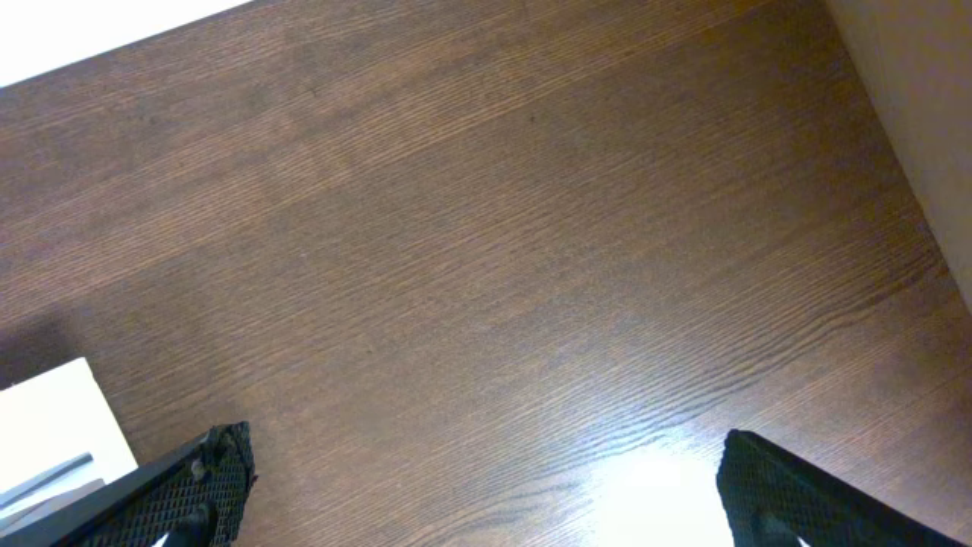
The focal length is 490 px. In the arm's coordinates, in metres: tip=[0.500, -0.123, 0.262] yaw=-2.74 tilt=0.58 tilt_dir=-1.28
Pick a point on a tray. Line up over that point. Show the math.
Tray: pixel (46, 426)
Spot straight below the gripper: (455, 373)
Offset right in the picture ≈ -0.259 m
Offset up in the picture ≈ -0.032 m
Picture right, in the arm's axes = (cos(yaw), sin(yaw)) = (cos(-2.74), sin(-2.74)) = (-0.920, -0.391)
Picture up, in the arm's axes = (-sin(yaw), cos(yaw)) = (0.391, -0.920)
Move = offset right × picture right + offset up × picture up = -0.259 × (-0.920, -0.391) + (-0.032) × (0.391, -0.920) = (0.226, 0.131) m
Goal = tip + move = (0.500, -0.123) + (0.226, 0.131) = (0.726, 0.008) m
Distance to move = √(0.226² + 0.131²) = 0.261 m
Lined up already (within 0.02 m)? 0.261 ≥ 0.02, so no
